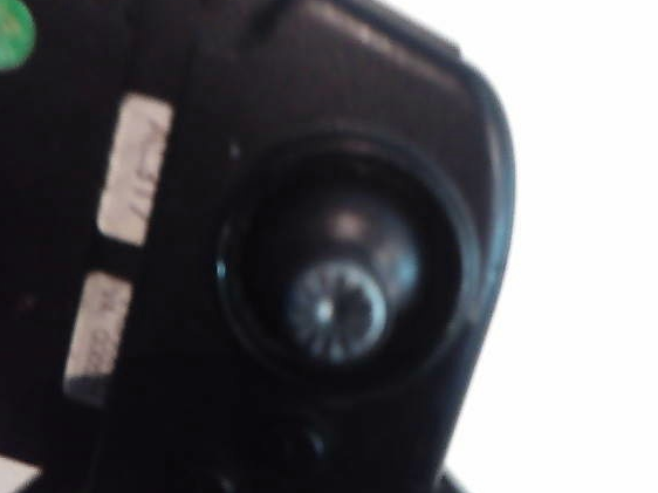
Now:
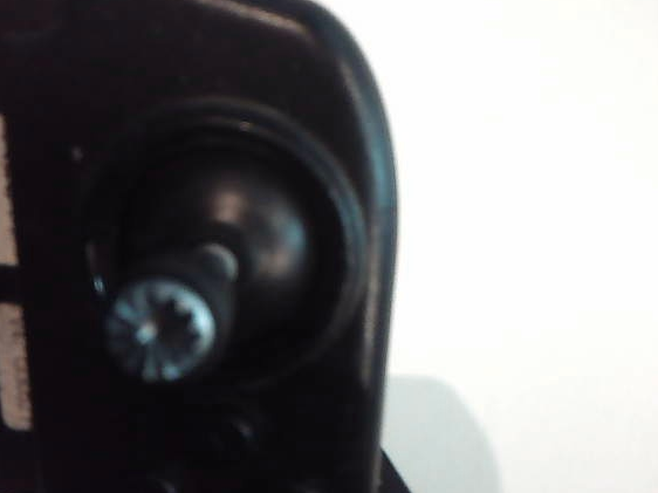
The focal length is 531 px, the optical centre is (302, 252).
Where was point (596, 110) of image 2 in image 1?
out of view
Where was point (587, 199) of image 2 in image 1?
out of view
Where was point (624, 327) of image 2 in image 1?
out of view
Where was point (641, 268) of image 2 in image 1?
out of view
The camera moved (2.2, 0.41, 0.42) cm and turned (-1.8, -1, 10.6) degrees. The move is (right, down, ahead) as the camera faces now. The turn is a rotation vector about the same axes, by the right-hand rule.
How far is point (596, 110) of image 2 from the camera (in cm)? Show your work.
In image 1: out of view, so can't triangulate
Depth ≈ 8.5 cm
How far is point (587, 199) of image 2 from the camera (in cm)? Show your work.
In image 1: out of view, so can't triangulate
Depth ≈ 9.0 cm
